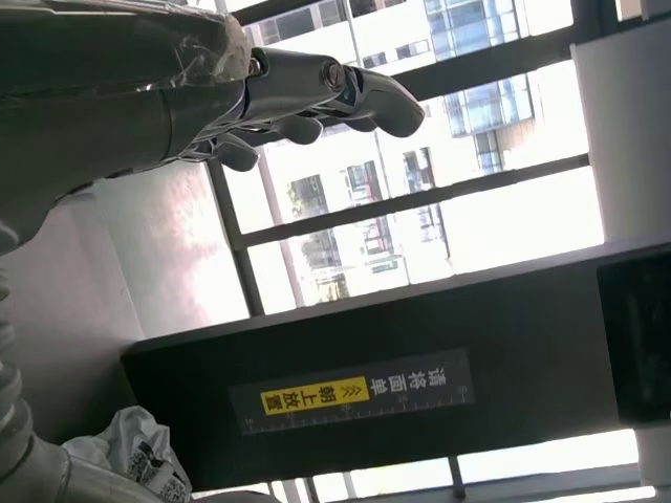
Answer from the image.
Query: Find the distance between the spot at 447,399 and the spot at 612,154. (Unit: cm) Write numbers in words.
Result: Two hundred six centimetres
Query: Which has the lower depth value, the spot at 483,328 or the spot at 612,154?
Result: The spot at 483,328
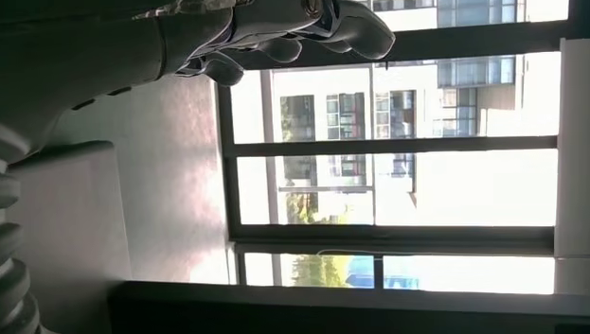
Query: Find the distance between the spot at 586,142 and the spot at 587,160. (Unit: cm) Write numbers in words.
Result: Eight centimetres
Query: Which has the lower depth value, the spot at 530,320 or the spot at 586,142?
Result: The spot at 530,320
